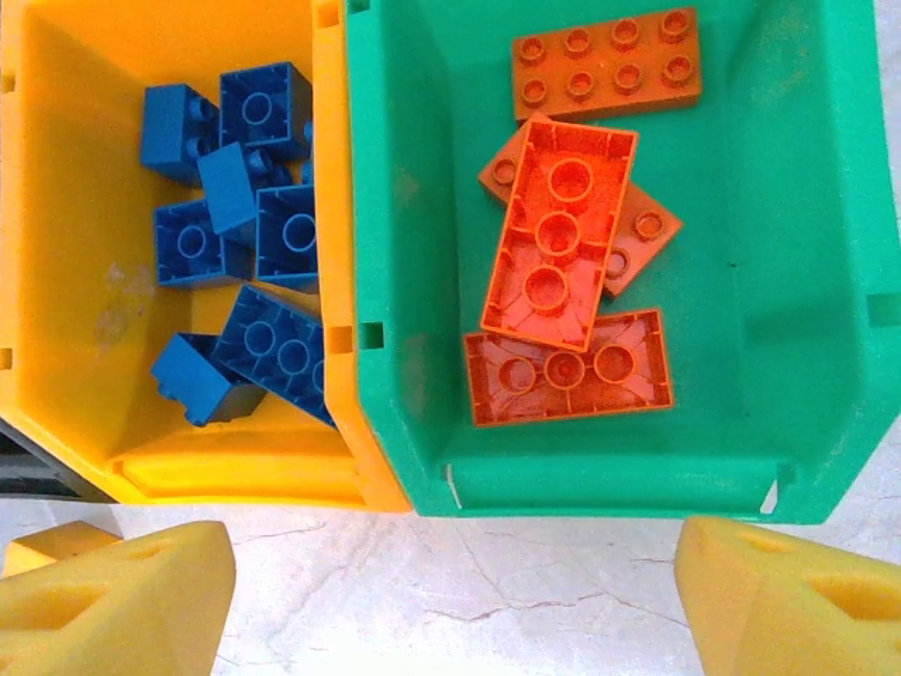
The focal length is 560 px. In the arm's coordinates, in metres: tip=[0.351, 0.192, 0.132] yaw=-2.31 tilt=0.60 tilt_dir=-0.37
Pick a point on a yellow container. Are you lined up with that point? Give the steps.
Yellow container: at (57, 282)
Where the gripper would land if lowered vertically: (510, 481)
Error right in the picture: about -0.146 m
Error up in the picture: about 0.065 m
Picture right, in the arm's axes = (cos(yaw), sin(yaw)) = (cos(-2.31), sin(-2.31)) = (-0.674, -0.739)
Picture up, in the arm's axes = (-sin(yaw), cos(yaw)) = (0.739, -0.674)
Move = error right * picture right + error up * picture up = -0.146 * (-0.674, -0.739) + 0.065 * (0.739, -0.674) = (0.146, 0.064) m
New position = tip + move = (0.351, 0.192) + (0.146, 0.064) = (0.497, 0.256) m
Distance to move = sqrt(0.146^2 + 0.064^2) = 0.159 m
Lined up (within 0.02 m)? 0.159 >= 0.02, so no
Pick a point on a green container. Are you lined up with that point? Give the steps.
Green container: at (817, 282)
Where the gripper would land if lowered vertically: (510, 481)
Error right in the picture: about 0.077 m
Error up in the picture: about 0.051 m
Picture right, in the arm's axes = (cos(yaw), sin(yaw)) = (cos(-2.31), sin(-2.31)) = (-0.674, -0.739)
Picture up, in the arm's axes = (-sin(yaw), cos(yaw)) = (0.739, -0.674)
Move = error right * picture right + error up * picture up = 0.077 * (-0.674, -0.739) + 0.051 * (0.739, -0.674) = (-0.014, -0.091) m
New position = tip + move = (0.351, 0.192) + (-0.014, -0.091) = (0.337, 0.101) m
Distance to move = sqrt((-0.014)^2 + (-0.091)^2) = 0.092 m
Lined up (within 0.02 m)? 0.092 >= 0.02, so no
